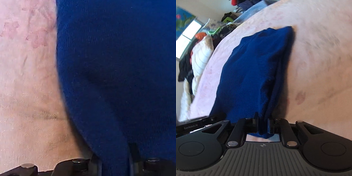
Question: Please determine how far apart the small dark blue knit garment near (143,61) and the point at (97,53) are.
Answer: 39mm

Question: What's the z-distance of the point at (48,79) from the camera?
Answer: 178mm

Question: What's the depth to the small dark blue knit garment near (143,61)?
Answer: 183mm

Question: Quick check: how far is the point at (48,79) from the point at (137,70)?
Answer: 69mm

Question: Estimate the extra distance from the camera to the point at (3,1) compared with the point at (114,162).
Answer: 84mm

